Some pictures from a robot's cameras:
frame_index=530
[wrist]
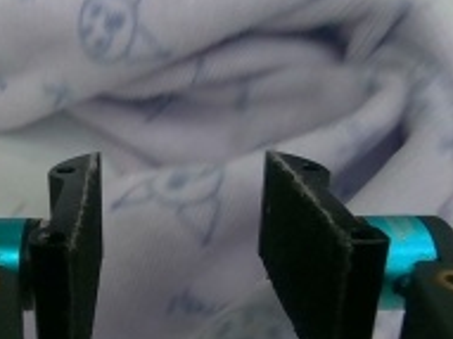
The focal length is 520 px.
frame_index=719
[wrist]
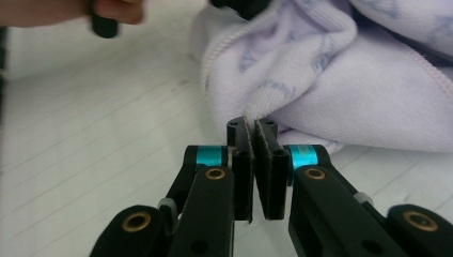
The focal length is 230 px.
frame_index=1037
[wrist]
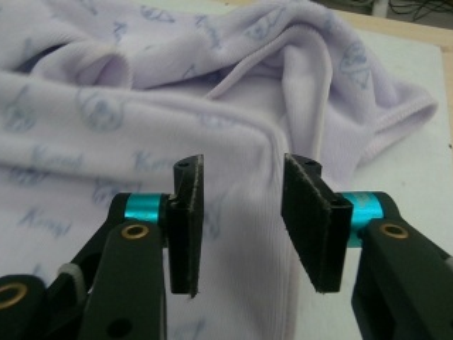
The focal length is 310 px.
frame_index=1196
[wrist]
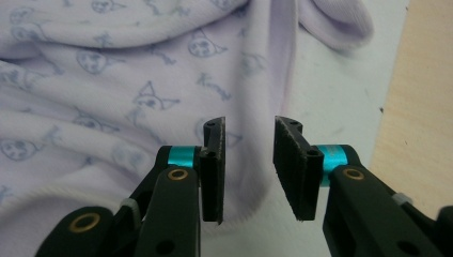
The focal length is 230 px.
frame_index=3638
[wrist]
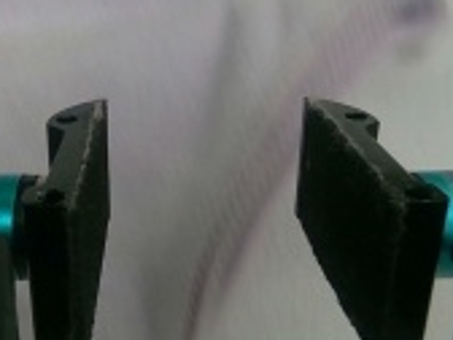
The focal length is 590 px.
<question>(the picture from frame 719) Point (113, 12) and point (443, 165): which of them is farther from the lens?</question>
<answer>Point (113, 12) is further.</answer>
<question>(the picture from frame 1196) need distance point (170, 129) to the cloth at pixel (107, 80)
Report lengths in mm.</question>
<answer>Straight line: 63 millimeters.</answer>
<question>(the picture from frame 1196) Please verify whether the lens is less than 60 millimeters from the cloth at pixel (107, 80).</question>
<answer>No</answer>
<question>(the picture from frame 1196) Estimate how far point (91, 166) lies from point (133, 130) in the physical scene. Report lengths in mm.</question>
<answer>Somewhere around 28 millimeters.</answer>
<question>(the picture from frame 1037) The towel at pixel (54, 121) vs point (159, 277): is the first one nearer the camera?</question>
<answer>No</answer>
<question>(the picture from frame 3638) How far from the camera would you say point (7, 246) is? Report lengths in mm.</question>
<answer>Estimated at 68 millimeters.</answer>
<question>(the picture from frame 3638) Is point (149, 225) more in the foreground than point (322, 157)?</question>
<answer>No</answer>
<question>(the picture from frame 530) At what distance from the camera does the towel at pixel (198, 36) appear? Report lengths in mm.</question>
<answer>About 165 millimeters.</answer>
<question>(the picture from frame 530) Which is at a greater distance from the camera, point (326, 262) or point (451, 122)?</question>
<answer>Farther: point (451, 122)</answer>
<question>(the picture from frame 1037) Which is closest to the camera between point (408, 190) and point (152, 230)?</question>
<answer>Point (152, 230), by the look of it.</answer>
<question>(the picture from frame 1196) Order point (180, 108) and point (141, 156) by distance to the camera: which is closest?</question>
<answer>Point (141, 156), it seems.</answer>
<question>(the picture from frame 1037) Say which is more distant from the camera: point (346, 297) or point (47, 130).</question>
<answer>It's point (47, 130).</answer>
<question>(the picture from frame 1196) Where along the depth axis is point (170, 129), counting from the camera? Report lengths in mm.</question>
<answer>Close to 129 millimeters.</answer>
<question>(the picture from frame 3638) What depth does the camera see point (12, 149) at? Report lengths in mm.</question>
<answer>175 millimeters or so.</answer>
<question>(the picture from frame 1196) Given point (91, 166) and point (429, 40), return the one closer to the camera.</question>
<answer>I'd say point (91, 166).</answer>
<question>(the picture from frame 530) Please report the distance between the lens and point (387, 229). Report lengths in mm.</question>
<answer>It's roughly 84 millimeters from the lens.</answer>
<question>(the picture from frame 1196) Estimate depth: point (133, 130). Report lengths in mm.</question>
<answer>About 131 millimeters.</answer>
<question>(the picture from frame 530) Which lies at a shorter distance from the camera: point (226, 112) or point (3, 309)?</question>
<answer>That's point (3, 309).</answer>
